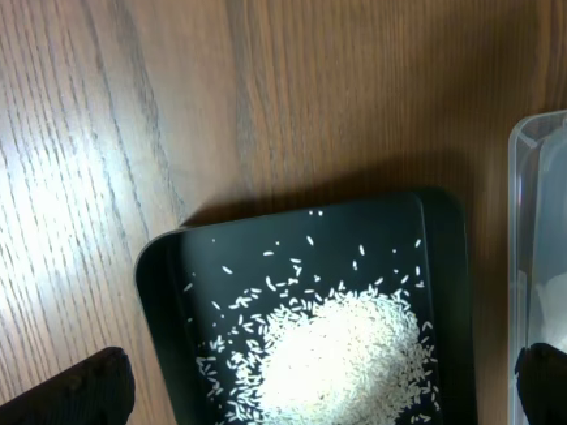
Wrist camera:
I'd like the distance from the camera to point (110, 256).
About 27.0 centimeters.
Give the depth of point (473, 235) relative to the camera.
About 28.5 centimeters.
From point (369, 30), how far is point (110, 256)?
About 20.9 centimeters.
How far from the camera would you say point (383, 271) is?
About 28.3 centimeters.
